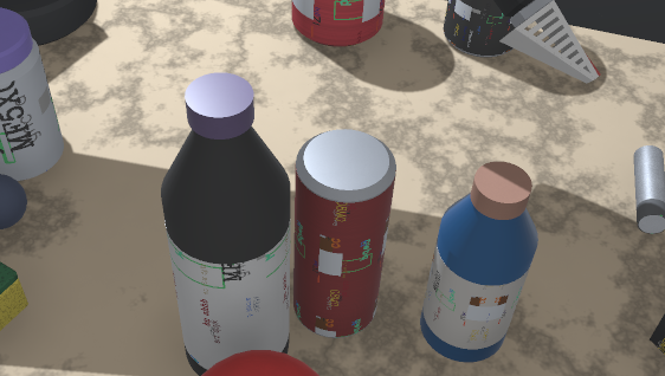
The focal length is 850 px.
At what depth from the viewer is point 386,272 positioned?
0.563 m

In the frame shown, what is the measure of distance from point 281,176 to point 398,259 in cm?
18.1

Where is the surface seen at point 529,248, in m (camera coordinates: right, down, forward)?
(0.106, 0.033, 0.456)

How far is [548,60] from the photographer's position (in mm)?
455

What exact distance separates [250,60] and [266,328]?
0.304 metres

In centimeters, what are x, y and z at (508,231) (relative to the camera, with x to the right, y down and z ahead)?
(9.2, 2.3, 44.4)

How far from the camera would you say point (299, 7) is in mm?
708

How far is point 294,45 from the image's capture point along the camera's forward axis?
2.373 feet

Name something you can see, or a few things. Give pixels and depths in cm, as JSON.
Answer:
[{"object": "bottle", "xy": [227, 227], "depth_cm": 39.6}]

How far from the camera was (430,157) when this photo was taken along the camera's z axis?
0.638 meters

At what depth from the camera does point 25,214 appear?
0.583 m

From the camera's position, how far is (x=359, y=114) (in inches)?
26.30

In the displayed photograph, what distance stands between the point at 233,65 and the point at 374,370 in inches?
11.93

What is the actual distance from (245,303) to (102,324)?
133 millimetres

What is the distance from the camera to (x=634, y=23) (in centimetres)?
85.8
